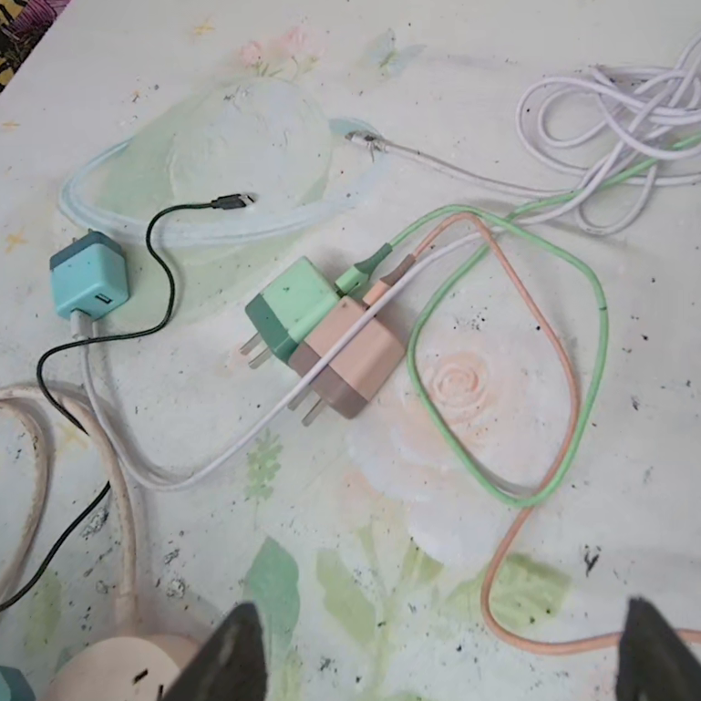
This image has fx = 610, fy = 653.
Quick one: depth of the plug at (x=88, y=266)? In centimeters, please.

39.5

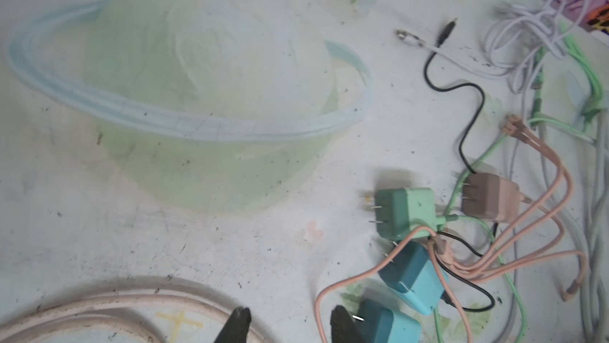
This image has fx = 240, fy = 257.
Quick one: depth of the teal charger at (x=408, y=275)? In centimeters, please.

20.1

